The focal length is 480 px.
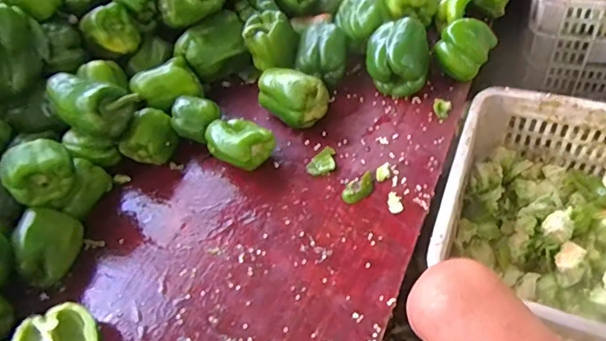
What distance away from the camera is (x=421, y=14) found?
2.612ft

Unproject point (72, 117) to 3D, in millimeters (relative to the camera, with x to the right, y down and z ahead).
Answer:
(-296, -68, 683)

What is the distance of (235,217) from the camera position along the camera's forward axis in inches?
26.57

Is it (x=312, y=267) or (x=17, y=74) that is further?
(x=17, y=74)

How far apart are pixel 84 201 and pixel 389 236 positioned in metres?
0.42

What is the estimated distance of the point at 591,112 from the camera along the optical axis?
682mm

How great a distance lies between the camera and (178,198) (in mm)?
727

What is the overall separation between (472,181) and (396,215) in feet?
0.71

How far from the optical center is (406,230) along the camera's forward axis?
61.3cm

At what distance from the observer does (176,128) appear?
0.73m

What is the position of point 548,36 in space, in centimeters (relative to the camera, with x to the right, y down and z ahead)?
(50.8, -27.7, 93.8)

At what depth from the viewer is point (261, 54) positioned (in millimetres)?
757

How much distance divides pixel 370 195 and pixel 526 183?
0.954 feet

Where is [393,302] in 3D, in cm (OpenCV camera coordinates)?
(10.9, 15.9, 56.0)

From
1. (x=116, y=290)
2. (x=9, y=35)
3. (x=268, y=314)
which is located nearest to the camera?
(x=268, y=314)

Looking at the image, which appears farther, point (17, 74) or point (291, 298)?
point (17, 74)

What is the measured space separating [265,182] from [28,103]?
0.37 m

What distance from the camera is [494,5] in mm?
828

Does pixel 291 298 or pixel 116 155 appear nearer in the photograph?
pixel 291 298

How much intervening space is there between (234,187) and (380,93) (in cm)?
27.1

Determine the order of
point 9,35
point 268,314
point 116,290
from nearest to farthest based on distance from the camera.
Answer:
point 268,314 → point 116,290 → point 9,35

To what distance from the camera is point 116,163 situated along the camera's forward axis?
0.75 meters

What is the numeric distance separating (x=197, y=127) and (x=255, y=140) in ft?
0.32
